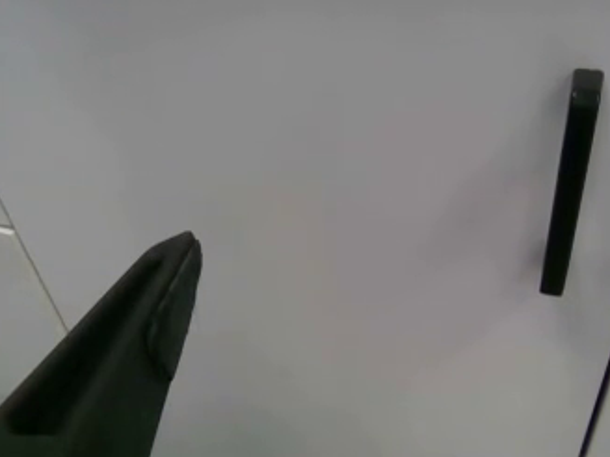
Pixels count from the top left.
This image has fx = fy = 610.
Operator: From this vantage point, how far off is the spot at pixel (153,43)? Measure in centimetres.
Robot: 29.8 cm.
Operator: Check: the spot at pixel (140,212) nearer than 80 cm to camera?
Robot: Yes.
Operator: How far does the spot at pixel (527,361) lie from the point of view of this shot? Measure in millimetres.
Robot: 320 mm.
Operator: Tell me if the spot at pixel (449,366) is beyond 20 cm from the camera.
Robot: Yes.
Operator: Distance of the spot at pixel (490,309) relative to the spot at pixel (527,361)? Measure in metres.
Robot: 0.042 m.
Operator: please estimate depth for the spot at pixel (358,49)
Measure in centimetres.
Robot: 25.5 cm.
